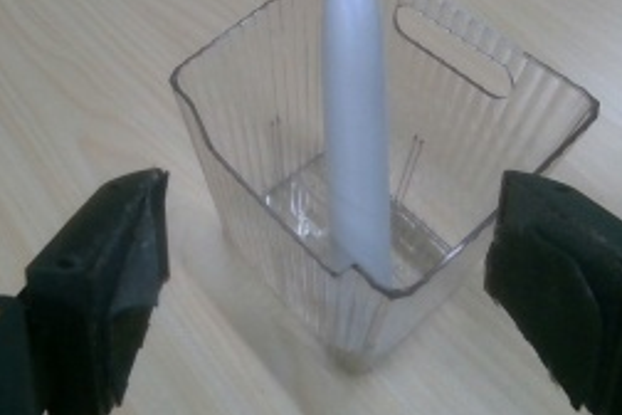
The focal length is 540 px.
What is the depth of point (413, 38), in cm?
23.0
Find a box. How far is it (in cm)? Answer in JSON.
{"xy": [452, 142], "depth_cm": 22.4}
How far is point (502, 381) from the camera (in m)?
0.23
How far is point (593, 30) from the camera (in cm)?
35.0
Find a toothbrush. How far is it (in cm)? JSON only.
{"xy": [354, 95], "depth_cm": 19.6}
